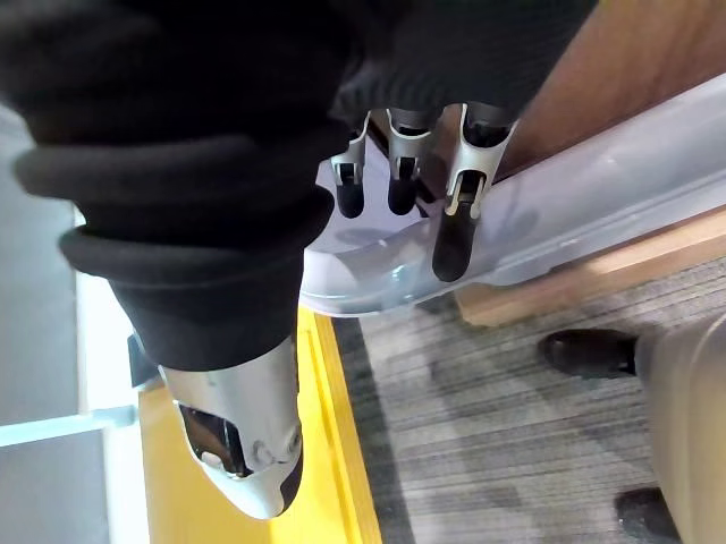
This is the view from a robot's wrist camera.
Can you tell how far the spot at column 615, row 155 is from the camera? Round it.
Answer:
Its depth is about 12 centimetres.
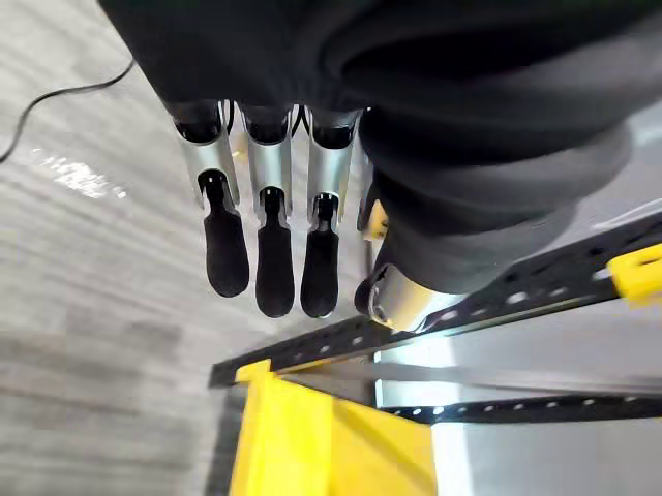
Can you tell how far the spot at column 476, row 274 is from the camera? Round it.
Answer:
Its depth is about 9 centimetres.
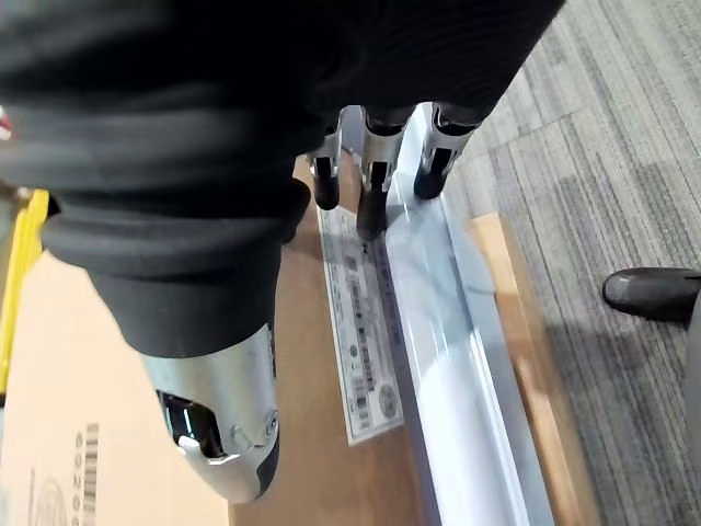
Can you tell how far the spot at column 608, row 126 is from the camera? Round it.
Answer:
Its depth is about 51 centimetres.
